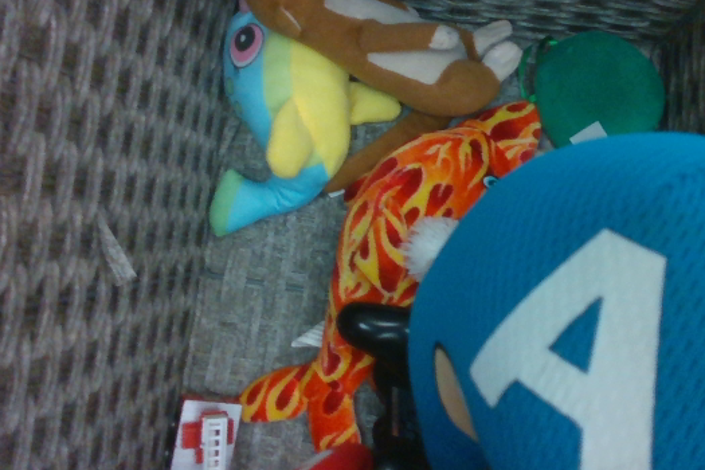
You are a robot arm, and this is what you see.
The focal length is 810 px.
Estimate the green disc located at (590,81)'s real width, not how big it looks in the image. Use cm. 10.0
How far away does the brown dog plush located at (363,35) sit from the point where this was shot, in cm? 54.5
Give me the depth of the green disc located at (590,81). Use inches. 23.8
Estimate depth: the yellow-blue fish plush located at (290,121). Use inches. 22.5
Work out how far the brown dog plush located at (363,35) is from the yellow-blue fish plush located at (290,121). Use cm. 8.2
